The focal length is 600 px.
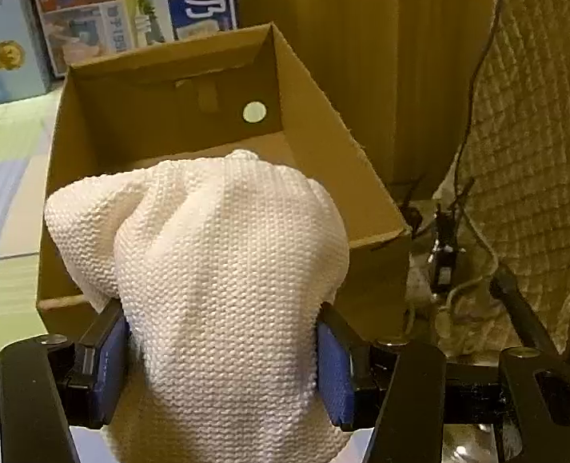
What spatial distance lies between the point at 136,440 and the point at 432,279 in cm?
76.7

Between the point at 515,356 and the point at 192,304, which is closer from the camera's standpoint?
the point at 515,356

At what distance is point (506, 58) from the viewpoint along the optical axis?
0.857 meters

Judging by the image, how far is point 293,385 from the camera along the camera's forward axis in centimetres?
12.2

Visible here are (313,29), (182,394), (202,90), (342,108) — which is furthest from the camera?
(342,108)

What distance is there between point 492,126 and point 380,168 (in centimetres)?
25.8

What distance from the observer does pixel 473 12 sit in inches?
37.85

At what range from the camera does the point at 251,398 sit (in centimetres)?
11.9

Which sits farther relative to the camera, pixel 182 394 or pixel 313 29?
pixel 313 29

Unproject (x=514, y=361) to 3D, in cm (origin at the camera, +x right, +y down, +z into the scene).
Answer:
(3.7, 2.2, 9.1)

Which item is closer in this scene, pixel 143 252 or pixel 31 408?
pixel 31 408

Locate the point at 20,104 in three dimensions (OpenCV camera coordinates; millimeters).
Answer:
(-365, -172, 761)

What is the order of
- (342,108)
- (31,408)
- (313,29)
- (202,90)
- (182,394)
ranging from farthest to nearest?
(342,108)
(313,29)
(202,90)
(182,394)
(31,408)

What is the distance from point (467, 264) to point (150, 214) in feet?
2.749

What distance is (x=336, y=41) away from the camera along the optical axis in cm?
93.7

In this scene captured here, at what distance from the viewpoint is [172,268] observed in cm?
12.2

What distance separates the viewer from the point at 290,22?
2.947ft

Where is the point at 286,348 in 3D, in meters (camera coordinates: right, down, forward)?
(0.001, 0.024, 0.121)

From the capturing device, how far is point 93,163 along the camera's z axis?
57.5 cm

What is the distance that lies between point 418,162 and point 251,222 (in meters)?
1.052

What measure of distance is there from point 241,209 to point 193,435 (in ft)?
0.163

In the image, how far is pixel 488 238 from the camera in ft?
3.139

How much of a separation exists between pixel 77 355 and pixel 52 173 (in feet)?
1.107
